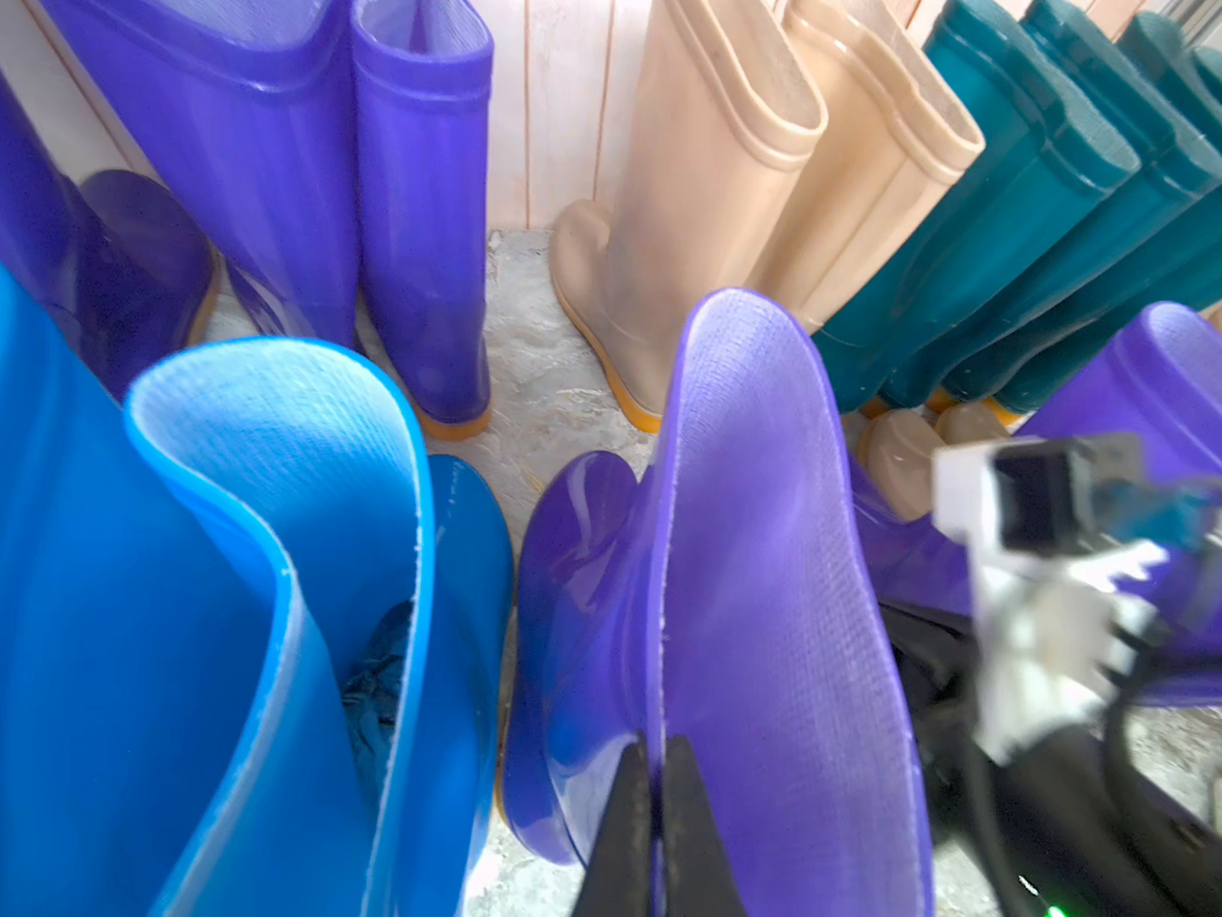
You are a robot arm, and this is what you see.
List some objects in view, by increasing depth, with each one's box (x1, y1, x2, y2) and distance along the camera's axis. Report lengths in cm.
- beige rubber boot: [550, 0, 827, 433], 22.5 cm
- beige rubber boot: [751, 0, 984, 333], 24.6 cm
- teal rubber boot: [814, 0, 1139, 411], 27.4 cm
- beige rubber boot: [857, 410, 946, 521], 44.6 cm
- beige rubber boot: [934, 402, 1010, 446], 47.1 cm

